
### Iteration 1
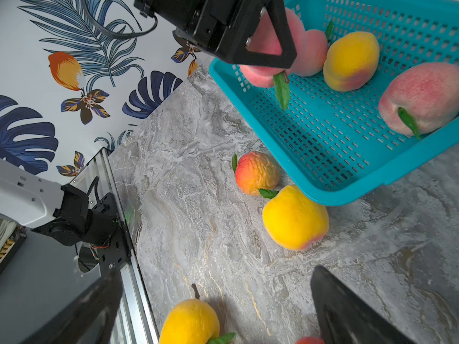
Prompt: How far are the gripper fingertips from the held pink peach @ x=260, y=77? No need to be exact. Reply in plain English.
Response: Estimated at 0.20m.


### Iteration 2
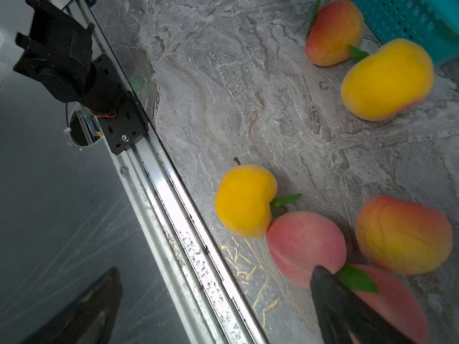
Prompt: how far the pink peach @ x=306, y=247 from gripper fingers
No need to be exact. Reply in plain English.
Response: Approximately 0.12m.


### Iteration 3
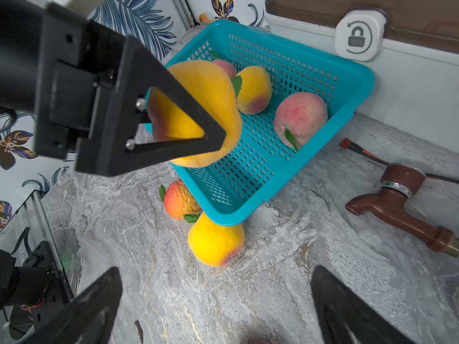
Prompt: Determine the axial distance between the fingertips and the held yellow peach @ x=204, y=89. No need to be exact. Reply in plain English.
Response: Approximately 0.09m.

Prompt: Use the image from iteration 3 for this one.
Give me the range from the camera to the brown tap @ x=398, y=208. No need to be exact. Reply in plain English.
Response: Its depth is about 0.24m.

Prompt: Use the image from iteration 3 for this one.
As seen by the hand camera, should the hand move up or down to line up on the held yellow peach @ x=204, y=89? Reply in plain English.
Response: Up, in the image.

